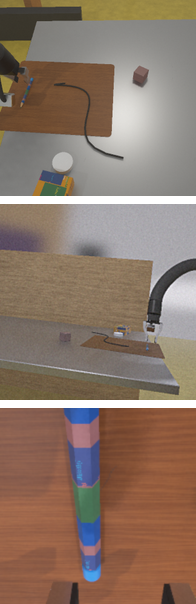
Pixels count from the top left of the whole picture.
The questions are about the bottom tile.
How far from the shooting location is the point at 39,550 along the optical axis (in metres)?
0.160

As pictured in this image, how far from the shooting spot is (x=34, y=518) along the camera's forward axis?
0.137m

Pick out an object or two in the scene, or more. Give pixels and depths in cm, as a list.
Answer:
- pencil (84, 453): 9.2 cm

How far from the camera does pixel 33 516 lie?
0.444ft

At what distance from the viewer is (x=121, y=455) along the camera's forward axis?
0.104m

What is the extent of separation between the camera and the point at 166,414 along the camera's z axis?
9.0cm

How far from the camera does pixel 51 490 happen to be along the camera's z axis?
121mm

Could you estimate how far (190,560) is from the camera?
0.163 meters
